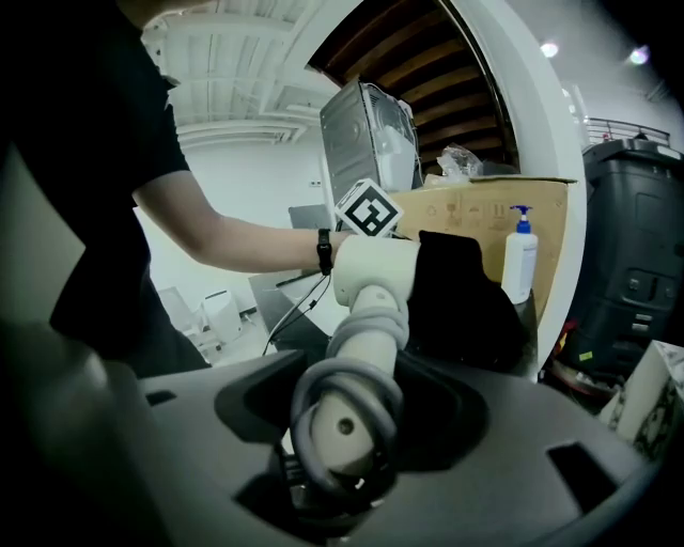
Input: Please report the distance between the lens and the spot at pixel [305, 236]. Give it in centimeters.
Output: Around 24.3 cm.
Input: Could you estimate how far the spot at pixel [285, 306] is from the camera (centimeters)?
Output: Around 42.2 cm.
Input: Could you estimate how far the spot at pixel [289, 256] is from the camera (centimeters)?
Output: Around 24.0 cm.
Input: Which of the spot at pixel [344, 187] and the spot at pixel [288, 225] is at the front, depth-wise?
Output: The spot at pixel [344, 187].
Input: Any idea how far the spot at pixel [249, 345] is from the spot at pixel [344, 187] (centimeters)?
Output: Around 177.0 cm.
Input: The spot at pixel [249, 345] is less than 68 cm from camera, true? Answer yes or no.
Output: No.
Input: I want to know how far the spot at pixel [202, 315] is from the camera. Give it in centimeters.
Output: Around 132.6 cm.
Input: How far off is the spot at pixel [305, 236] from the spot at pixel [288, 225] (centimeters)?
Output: Around 248.5 cm.
